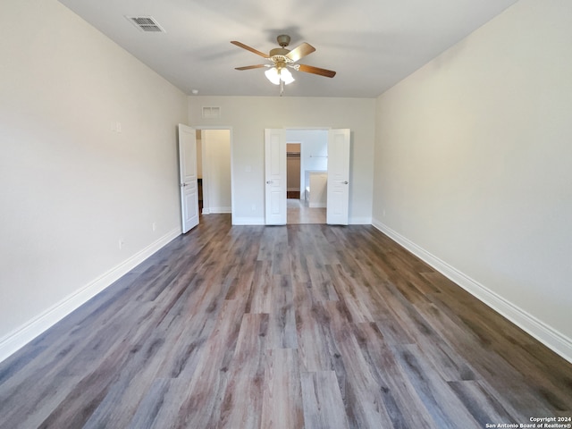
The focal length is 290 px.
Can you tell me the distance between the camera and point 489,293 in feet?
8.76

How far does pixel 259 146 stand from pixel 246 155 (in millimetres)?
350

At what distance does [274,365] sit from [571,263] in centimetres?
212

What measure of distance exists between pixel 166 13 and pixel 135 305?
2706mm

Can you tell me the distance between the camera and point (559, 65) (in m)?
2.02

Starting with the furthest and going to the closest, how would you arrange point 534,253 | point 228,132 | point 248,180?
point 228,132 → point 248,180 → point 534,253

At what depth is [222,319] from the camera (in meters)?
2.42

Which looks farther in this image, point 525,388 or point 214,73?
point 214,73

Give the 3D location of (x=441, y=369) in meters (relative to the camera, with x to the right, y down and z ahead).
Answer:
(0.99, 0.99, 1.82)

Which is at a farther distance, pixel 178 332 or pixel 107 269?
pixel 107 269

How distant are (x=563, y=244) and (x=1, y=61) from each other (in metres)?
4.04

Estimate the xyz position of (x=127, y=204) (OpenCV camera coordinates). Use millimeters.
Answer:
(-1950, -126, 3506)

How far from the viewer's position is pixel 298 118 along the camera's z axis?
591 cm

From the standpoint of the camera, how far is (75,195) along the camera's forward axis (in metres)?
2.60

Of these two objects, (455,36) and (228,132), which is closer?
(455,36)

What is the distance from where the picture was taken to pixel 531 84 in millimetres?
2236

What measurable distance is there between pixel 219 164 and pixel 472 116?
5.86m

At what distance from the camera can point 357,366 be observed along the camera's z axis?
1.85 meters

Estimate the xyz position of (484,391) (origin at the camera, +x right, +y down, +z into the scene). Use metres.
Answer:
(1.15, 1.02, 1.64)

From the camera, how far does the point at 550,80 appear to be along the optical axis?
2082 mm

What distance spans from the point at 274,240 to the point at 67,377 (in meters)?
3.46

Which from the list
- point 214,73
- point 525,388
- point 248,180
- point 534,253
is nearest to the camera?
point 525,388

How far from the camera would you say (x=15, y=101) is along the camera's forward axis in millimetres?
2000
